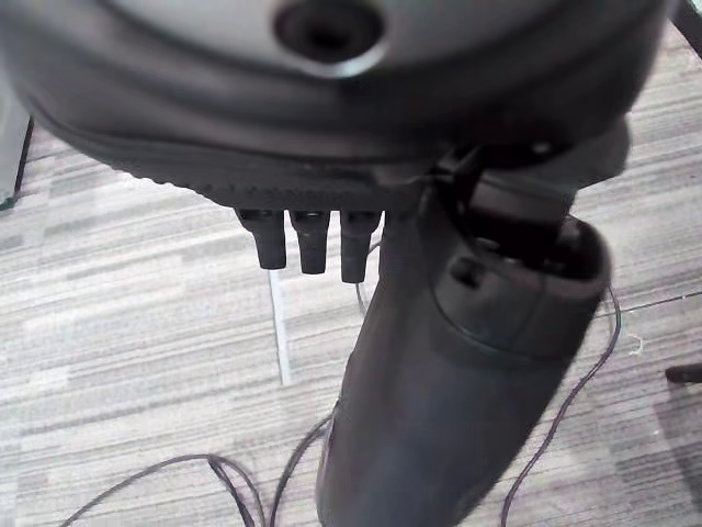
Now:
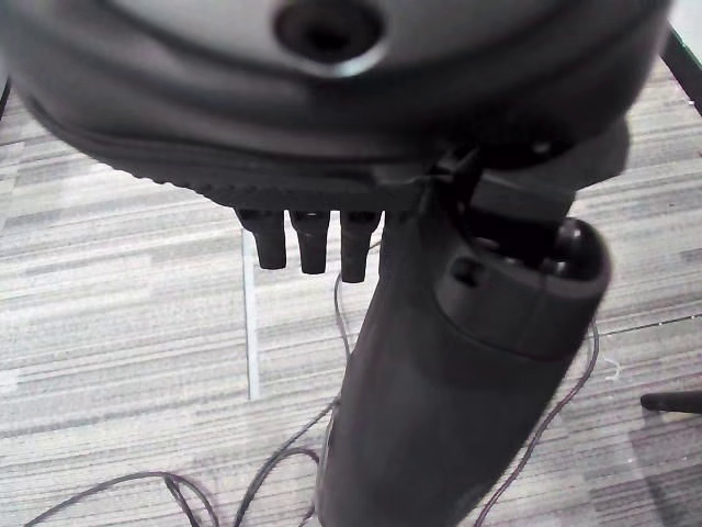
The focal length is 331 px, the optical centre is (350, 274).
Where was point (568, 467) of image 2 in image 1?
[594, 440]
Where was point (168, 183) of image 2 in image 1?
on the gripper
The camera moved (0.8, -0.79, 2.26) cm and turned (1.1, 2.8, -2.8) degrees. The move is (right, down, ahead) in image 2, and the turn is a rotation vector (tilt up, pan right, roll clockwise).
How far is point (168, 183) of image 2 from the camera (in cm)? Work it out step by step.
Same point in image 1: it moves with the camera, so can't triangulate
Depth: about 5.3 cm
